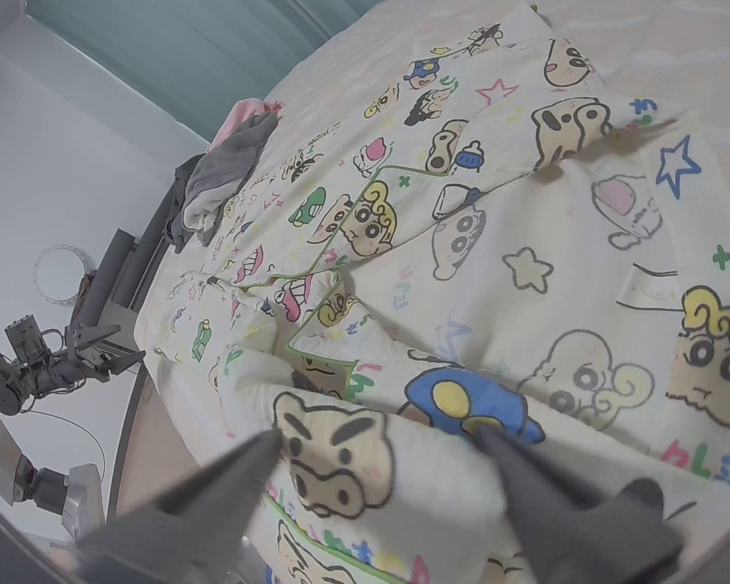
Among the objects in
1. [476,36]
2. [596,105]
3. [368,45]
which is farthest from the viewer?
[368,45]

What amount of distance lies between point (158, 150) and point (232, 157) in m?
2.29

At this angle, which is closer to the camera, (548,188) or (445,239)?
(548,188)

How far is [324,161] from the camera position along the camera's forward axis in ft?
0.90

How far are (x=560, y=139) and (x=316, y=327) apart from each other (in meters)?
0.17

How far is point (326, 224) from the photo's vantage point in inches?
9.40

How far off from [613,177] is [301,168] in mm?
297

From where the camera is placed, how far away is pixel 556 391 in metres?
0.09

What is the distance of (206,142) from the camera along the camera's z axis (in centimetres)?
222.5

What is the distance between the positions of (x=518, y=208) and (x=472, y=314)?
5.8 centimetres

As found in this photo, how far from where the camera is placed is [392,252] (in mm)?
178

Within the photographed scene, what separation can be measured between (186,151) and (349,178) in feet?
8.97

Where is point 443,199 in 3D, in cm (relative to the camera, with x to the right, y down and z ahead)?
(4.6, -5.3, 15.6)

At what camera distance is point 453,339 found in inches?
4.37

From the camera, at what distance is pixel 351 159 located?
0.840 feet

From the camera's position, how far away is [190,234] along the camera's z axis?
2.411ft

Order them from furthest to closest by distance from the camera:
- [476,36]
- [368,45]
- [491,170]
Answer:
[368,45] > [476,36] > [491,170]

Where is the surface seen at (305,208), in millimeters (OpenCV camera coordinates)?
(-61, -84, 275)

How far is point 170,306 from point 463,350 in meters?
0.42

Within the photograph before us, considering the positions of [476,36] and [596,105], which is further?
[476,36]

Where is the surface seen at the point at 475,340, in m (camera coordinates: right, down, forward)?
(0.044, 0.020, 0.107)

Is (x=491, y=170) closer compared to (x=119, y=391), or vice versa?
(x=491, y=170)

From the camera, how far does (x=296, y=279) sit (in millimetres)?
216
